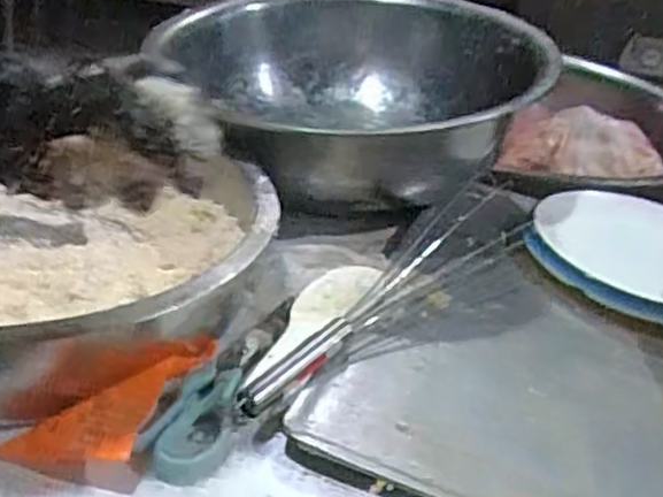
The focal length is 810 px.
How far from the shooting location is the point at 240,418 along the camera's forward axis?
1.619 ft

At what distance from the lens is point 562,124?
1.06 m

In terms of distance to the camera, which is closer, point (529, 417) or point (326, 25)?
point (529, 417)

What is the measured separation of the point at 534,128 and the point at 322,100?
0.30 metres

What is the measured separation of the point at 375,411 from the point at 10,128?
0.913 feet

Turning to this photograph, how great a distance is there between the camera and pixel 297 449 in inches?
19.07

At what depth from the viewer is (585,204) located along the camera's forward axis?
81.3cm

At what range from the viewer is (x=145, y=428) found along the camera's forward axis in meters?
0.47

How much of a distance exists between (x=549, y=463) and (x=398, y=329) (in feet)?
0.47

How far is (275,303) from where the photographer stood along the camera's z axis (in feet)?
2.05

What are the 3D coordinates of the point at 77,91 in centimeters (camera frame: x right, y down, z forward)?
(-12.4, -7.7, 39.0)

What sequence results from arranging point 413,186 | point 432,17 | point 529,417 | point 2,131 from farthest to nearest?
point 432,17 → point 413,186 → point 529,417 → point 2,131

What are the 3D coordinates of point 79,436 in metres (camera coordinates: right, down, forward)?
(-0.143, 0.107, 0.466)

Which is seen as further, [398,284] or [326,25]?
[326,25]

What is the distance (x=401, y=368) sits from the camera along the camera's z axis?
1.854ft

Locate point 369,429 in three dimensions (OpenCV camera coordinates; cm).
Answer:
(2.3, 11.1, 50.3)

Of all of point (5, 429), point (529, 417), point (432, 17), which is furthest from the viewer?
point (432, 17)

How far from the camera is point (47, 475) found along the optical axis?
1.482 feet

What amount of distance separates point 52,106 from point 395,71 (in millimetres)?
668

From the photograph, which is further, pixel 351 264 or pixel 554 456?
pixel 351 264

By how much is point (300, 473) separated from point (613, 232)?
463 mm

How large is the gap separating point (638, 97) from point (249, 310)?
1.02 metres

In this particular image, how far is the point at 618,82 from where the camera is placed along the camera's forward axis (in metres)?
1.38
